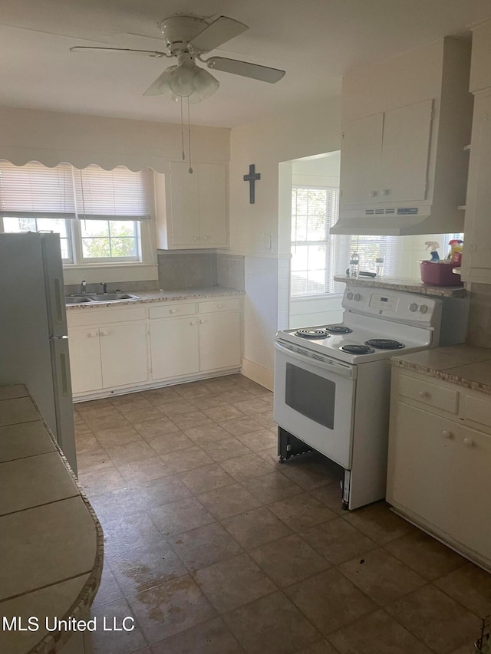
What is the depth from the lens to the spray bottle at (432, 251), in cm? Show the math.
Opposite edges: (432, 241), (432, 261)
Physical size across the line of sight ≈ 13.5 cm
Size in the image = 261 - 241 = 20 px
Focal length ≈ 490 px
Depth = focal length * physical size / size in the image = 490 * 13.5 / 20 = 330.8 cm
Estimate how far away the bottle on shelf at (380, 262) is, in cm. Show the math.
Opposite edges: (380, 251), (378, 277)
Physical size across the line of sight ≈ 19.5 cm
Size in the image = sqrt((380 - 378)^2 + (277 - 251)^2) = 26 px
Depth = focal length * physical size / size in the image = 490 * 19.5 / 26 = 367.5 cm
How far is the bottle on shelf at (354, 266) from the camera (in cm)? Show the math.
Opposite edges: (354, 252), (353, 276)
Physical size across the line of sight ≈ 18.5 cm
Size in the image = sqrt((354 - 353)^2 + (276 - 252)^2) = 24 px
Depth = focal length * physical size / size in the image = 490 * 18.5 / 24 = 377.7 cm
